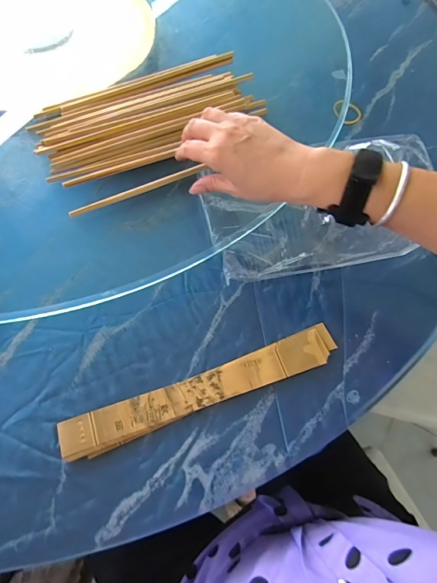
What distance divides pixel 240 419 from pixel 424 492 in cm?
94.6

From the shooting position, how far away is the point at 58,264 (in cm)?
41.4

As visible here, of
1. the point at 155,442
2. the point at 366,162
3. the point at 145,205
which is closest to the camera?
the point at 366,162

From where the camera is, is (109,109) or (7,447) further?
(109,109)

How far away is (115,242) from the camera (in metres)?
0.43

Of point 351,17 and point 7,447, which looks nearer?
point 7,447

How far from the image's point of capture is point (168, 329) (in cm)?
39.7

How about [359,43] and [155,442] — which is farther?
[359,43]

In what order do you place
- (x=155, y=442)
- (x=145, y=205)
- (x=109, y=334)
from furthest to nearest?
(x=145, y=205)
(x=109, y=334)
(x=155, y=442)

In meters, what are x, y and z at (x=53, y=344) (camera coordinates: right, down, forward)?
(-0.169, 0.055, 0.380)

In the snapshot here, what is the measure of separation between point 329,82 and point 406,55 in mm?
193

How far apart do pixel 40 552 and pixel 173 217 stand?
348mm

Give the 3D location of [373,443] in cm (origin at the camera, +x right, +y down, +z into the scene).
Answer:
(43.4, 42.6, 103.7)

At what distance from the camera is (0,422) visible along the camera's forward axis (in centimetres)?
34.4

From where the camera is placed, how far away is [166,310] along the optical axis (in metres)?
0.41

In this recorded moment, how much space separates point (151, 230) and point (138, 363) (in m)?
0.16

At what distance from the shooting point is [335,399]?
37.2 cm

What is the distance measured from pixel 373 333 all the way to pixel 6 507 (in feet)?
1.26

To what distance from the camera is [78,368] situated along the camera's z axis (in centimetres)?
37.2

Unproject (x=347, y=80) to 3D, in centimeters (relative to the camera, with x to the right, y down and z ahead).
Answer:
(18.9, -30.8, 54.1)

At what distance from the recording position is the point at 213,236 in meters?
0.43

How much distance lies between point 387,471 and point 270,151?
58.0cm

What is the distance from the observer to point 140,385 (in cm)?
36.7
